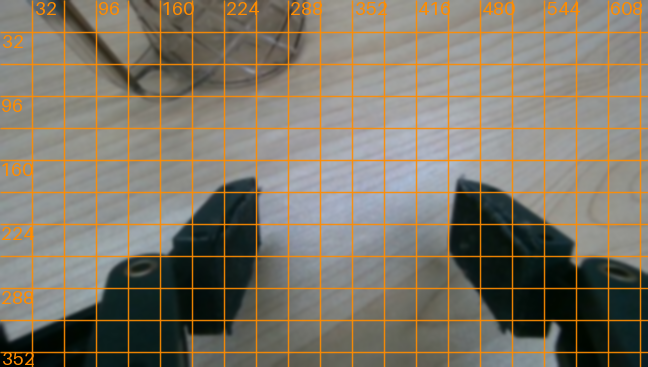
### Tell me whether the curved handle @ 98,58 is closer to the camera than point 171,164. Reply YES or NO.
YES

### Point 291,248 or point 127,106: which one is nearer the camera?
Point 291,248

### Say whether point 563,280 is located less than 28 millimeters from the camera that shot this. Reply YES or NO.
NO

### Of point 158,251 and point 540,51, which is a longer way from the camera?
Point 540,51

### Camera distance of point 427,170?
128 millimeters

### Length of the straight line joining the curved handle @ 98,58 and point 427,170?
118 millimeters

